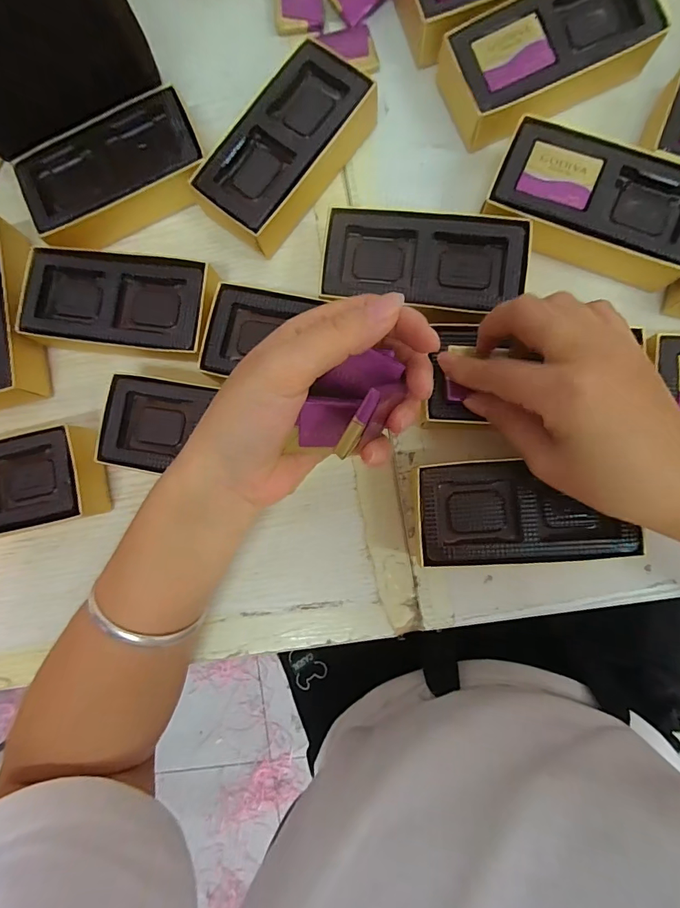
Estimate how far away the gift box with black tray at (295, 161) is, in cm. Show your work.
Edges: (353, 67), (224, 227)
True size ≈ 12.8 cm
Size in pixels = sqrt((353 - 224)^2 + (227 - 67)^2) = 206 px
Focal length ≈ 440 px
Depth = focal length * true size / size in pixels = 440 * 12.8 / 206 = 27.3 cm
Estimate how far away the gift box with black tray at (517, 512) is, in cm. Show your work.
Edges: (421, 540), (642, 531)
True size ≈ 12.5 cm
Size in pixels = sqrt((642 - 421)^2 + (540 - 531)^2) = 221 px
Depth = focal length * true size / size in pixels = 440 * 12.5 / 221 = 24.9 cm
